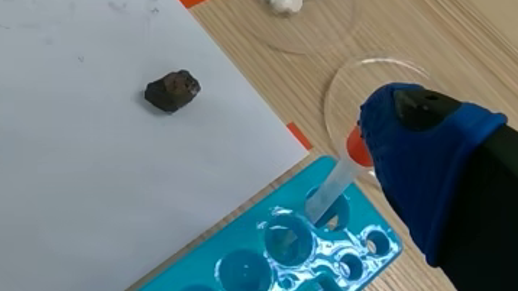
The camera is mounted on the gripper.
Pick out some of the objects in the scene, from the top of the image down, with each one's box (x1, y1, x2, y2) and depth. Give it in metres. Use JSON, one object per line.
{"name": "clear petri dish", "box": [324, 54, 444, 158], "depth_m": 0.365}
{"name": "dark brown rock", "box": [145, 69, 201, 113], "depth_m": 0.308}

